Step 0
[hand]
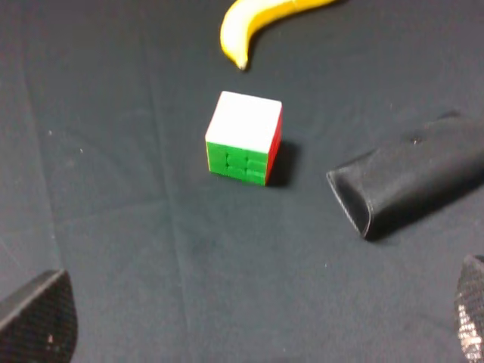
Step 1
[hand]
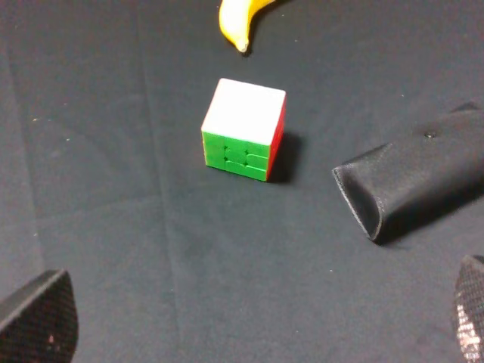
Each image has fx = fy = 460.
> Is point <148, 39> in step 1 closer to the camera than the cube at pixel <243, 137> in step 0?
no
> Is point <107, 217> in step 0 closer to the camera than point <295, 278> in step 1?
no
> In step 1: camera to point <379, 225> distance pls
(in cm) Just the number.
35.1
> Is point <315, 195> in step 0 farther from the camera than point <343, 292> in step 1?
yes
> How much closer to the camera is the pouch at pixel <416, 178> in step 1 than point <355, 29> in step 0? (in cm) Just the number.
18.0
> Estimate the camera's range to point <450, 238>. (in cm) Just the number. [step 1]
37.0
